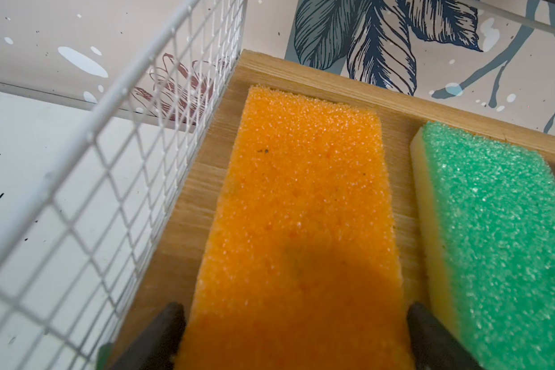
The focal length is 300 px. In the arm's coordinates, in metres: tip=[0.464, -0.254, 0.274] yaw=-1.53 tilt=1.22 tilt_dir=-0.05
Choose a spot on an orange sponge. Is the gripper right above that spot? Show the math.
Orange sponge: pixel (312, 143)
Where the gripper would land: (289, 316)
Error right in the image: about 0.010 m
Error up in the image: about 0.063 m
Image right, in the arm's axes = (cos(yaw), sin(yaw)) = (cos(-1.53), sin(-1.53)) = (0.041, -0.999)
Image up, in the arm's axes = (-sin(yaw), cos(yaw)) = (0.999, 0.041)
Move = error right * image right + error up * image up = 0.010 * (0.041, -0.999) + 0.063 * (0.999, 0.041) = (0.063, -0.007) m
Target = tip + move = (0.464, -0.254) + (0.063, -0.007) = (0.527, -0.261) m
Distance to move = sqrt(0.063^2 + (-0.007)^2) = 0.063 m
Lined up (within 0.02 m)? 0.063 >= 0.02, so no
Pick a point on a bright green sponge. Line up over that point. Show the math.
Bright green sponge: pixel (539, 322)
Where the gripper would land: (289, 316)
Error right in the image: about 0.089 m
Error up in the image: about 0.000 m
Image right, in the arm's axes = (cos(yaw), sin(yaw)) = (cos(-1.53), sin(-1.53)) = (0.041, -0.999)
Image up, in the arm's axes = (-sin(yaw), cos(yaw)) = (0.999, 0.041)
Move = error right * image right + error up * image up = 0.089 * (0.041, -0.999) + 0.000 * (0.999, 0.041) = (0.004, -0.089) m
Target = tip + move = (0.464, -0.254) + (0.004, -0.089) = (0.468, -0.343) m
Distance to move = sqrt(0.004^2 + (-0.089)^2) = 0.089 m
Lined up before the move (within 0.02 m)? 0.089 >= 0.02, so no
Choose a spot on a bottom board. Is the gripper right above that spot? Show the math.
Bottom board: pixel (405, 112)
Where the gripper would land: (289, 316)
Error right in the image: about 0.083 m
Error up in the image: about 0.121 m
Image right, in the arm's axes = (cos(yaw), sin(yaw)) = (cos(-1.53), sin(-1.53)) = (0.041, -0.999)
Image up, in the arm's axes = (-sin(yaw), cos(yaw)) = (0.999, 0.041)
Move = error right * image right + error up * image up = 0.083 * (0.041, -0.999) + 0.121 * (0.999, 0.041) = (0.124, -0.078) m
Target = tip + move = (0.464, -0.254) + (0.124, -0.078) = (0.588, -0.332) m
Distance to move = sqrt(0.124^2 + (-0.078)^2) = 0.146 m
Lined up (within 0.02 m)? 0.146 >= 0.02, so no
